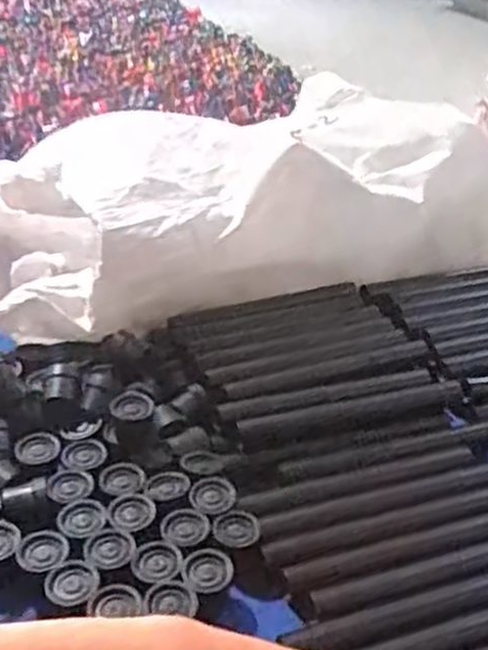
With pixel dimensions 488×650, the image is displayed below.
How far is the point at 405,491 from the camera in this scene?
0.646m

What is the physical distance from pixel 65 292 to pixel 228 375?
0.191 m

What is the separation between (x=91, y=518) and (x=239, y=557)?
0.116 metres

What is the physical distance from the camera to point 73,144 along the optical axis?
2.609ft

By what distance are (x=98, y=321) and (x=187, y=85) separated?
1.017 m

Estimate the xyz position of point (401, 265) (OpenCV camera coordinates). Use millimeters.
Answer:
(196, -75, 939)

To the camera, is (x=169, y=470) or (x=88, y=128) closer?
(x=169, y=470)

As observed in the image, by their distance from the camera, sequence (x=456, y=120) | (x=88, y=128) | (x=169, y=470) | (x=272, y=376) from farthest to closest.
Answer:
(x=456, y=120)
(x=88, y=128)
(x=272, y=376)
(x=169, y=470)

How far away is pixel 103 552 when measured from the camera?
1.863ft

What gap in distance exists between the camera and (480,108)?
1917 mm

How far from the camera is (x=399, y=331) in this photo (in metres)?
0.800

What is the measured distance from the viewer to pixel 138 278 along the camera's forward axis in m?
0.769

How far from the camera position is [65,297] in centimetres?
77.4

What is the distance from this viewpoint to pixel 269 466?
0.661 metres

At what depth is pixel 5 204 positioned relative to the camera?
2.772ft

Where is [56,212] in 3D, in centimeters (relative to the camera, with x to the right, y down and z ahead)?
(-19.7, -12.0, 80.7)

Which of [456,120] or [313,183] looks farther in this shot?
[456,120]

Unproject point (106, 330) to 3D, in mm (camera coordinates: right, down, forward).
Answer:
(-142, 5, 801)

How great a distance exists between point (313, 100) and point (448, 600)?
678 millimetres

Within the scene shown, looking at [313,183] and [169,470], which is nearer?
[169,470]

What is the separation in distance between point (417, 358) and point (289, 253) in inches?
7.73

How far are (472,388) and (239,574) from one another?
321 mm

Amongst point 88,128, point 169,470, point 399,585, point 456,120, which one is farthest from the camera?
point 456,120
